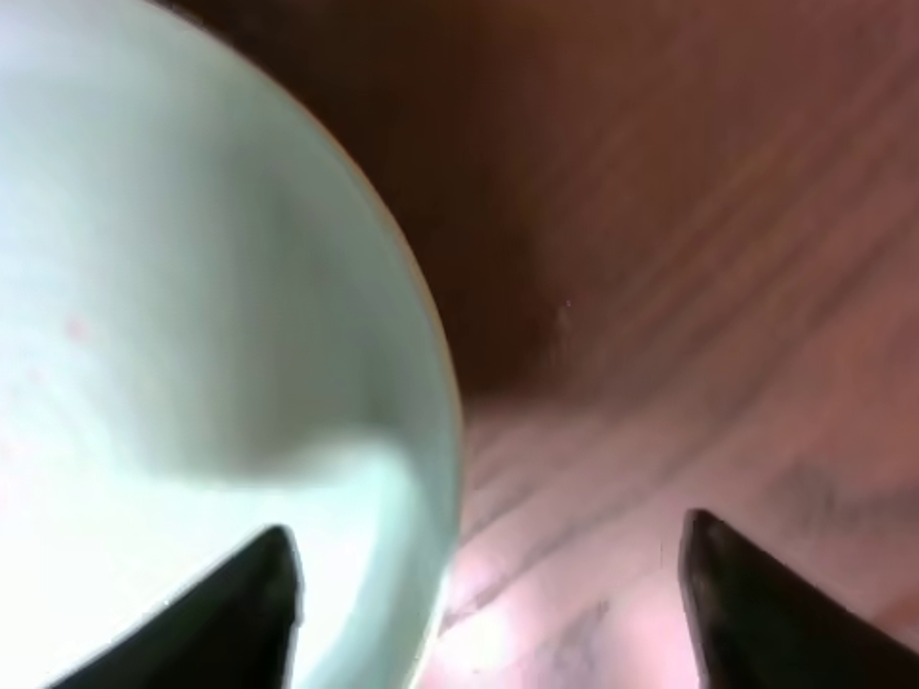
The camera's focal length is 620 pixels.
Should the end effector go left or right so it's aligned with the plate at (117, 288)?

Left

Determine the vertical component, in the gripper camera image, of the plate at (117, 288)'s offset from the gripper's pointing line.

Up: 1.1 inches

How far ahead along the tool axis is the plate at (117, 288) from the TCP?

2.1 inches

